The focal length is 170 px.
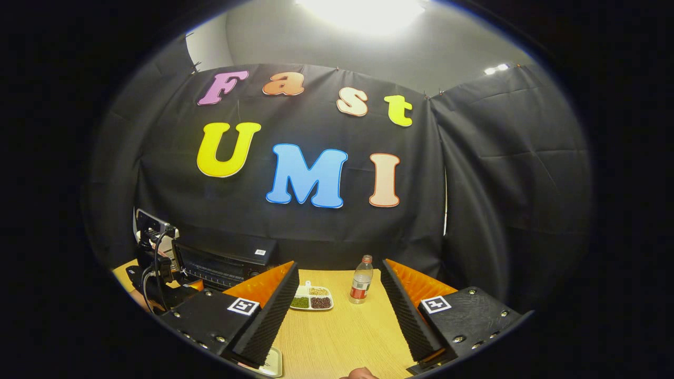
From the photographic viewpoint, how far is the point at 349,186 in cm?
76.1

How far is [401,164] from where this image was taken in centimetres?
83.6

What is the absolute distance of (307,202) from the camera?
719mm

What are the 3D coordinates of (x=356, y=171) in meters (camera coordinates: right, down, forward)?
(0.080, -0.115, 0.774)

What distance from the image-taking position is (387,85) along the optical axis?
91.3 cm

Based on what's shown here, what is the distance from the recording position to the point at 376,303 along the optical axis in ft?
1.510

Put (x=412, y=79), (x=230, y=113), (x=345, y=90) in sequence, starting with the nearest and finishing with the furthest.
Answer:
(x=230, y=113), (x=345, y=90), (x=412, y=79)

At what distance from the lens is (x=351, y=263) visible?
2.429 feet

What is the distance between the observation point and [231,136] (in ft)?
2.139

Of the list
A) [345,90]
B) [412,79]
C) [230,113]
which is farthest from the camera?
[412,79]

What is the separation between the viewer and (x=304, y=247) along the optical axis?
0.701 meters

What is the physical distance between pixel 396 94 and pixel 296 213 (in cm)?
105.5

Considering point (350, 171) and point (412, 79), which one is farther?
point (412, 79)

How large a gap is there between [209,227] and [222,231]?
0.081 metres

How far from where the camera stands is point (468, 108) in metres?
0.667

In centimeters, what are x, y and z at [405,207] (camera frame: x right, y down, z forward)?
(34.2, 8.1, 81.7)

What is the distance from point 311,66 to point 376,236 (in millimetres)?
1223

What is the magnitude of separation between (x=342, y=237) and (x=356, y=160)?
1.346ft

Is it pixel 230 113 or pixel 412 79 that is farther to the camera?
pixel 412 79

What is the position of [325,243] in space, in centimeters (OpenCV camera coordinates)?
(-5.9, 25.4, 72.0)

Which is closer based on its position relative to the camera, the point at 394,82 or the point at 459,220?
the point at 459,220

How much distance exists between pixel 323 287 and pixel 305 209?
37.9 centimetres

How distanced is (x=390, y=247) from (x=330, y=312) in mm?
490
